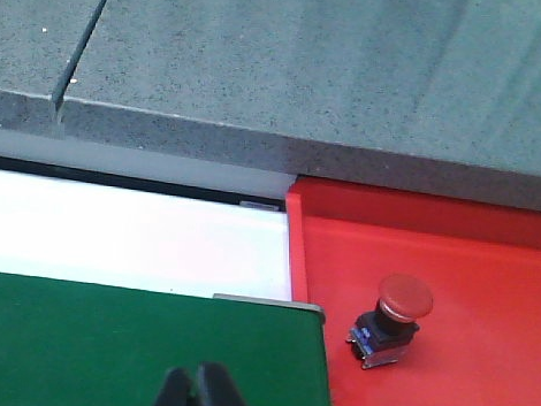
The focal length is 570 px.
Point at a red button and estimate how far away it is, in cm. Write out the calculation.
Position in the image: (406, 300)
Opposite edges: (380, 297), (432, 297)
Apparent size = 432 − 380 = 52 px
True size ≈ 3.6 cm
Depth = focal length × true size / apparent size = 570 × 3.6 / 52 = 39.5 cm
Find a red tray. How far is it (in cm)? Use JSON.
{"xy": [478, 378], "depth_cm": 45.0}
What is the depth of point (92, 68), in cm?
51.4
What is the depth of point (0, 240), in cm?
48.9
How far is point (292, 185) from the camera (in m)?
0.532
